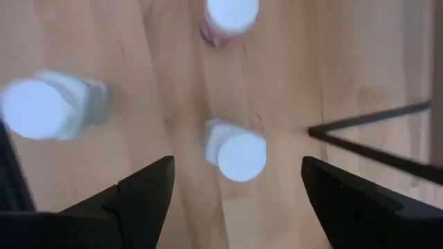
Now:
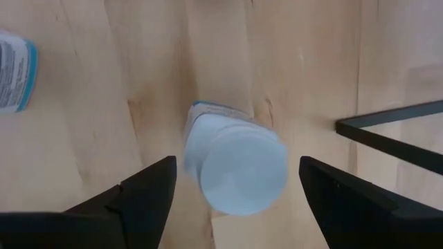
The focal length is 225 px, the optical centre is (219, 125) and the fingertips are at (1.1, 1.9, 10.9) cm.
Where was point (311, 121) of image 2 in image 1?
[290, 129]
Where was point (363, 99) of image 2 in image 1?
[327, 111]
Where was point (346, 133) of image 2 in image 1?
[318, 136]
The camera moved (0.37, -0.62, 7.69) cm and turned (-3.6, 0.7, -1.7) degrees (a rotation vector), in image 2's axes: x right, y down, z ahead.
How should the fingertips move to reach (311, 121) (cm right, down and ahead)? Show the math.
Same point in image 1: (290, 129)
Lens distortion: small
Without the rotation = (290, 129) rotated by (3.6, -0.7, 1.7) degrees = (287, 117)
Disparity in x = 287 - 311 = -24 px
Pixels from centre = 287 - 219 = 68 px
Depth = (focal length * move right - pixels from centre * move ahead) / disparity = (225 * 0.37 - 68 * 7.69) / (-24) = (83.25 - 522.92) / (-24) = -439.67 / (-24) = 18.3 cm
Right of the camera = (x - centre x) * depth / focal length = (311 - 219) * 18.3 / 225 = 7.5 cm
Down from the camera = (y - centre y) * depth / focal length = (121 - 125) * 18.3 / 225 = -0.3 cm
Offset = (right, down, depth) - fingertips = (7.5, -0.3, 18.3) - (1.1, 1.9, 10.9) = (6.4, -2.2, 7.4) cm
Between the fingers? no
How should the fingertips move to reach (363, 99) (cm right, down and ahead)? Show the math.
Same point in image 1: (327, 111)
Lens distortion: small
Without the rotation = (327, 111) rotated by (3.6, -0.7, 1.7) degrees = (325, 100)
Disparity in x = 325 - 363 = -38 px
Pixels from centre = 325 - 219 = 106 px
Depth = (focal length * move right - pixels from centre * move ahead) / disparity = (225 * 0.37 - 106 * 7.69) / (-38) = (83.25 - 815.14) / (-38) = -731.89 / (-38) = 19.3 cm
Right of the camera = (x - centre x) * depth / focal length = (363 - 219) * 19.3 / 225 = 12.4 cm
Down from the camera = (y - centre y) * depth / focal length = (99 - 125) * 19.3 / 225 = -2.2 cm
Offset = (right, down, depth) - fingertips = (12.4, -2.2, 19.3) - (1.1, 1.9, 10.9) = (11.3, -4.1, 8.4) cm
Between the fingers? no
